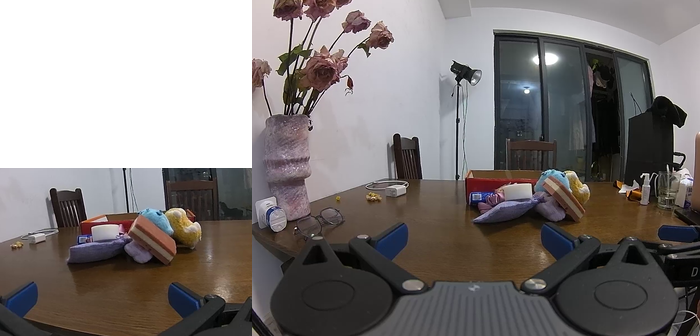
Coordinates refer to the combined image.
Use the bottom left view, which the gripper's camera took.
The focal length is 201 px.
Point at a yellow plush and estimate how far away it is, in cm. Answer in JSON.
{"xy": [182, 226], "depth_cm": 43.5}
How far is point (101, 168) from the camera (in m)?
2.067
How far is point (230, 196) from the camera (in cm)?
197.8
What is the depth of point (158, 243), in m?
0.370
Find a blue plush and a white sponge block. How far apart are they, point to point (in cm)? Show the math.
Blue plush: pixel (157, 216), depth ≈ 42.6 cm
White sponge block: pixel (105, 231), depth ≈ 42.7 cm
Offset across the image ≈ 11.8 cm
Depth offset = 42.7 - 42.6 = 0.1 cm
Distance = sqrt(offset across the image^2 + depth offset^2) = sqrt(11.8^2 + 0.1^2) = 11.8 cm
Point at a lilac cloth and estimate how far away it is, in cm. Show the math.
Position in the image: (139, 253)
Edge pixels: (128, 243), (148, 261)
Size in pixels = sqrt((148 - 128)^2 + (261 - 243)^2) = 27 px
Real size ≈ 5.4 cm
Depth = focal length * real size / size in pixels = 201 * 5.4 / 27 = 40.2 cm
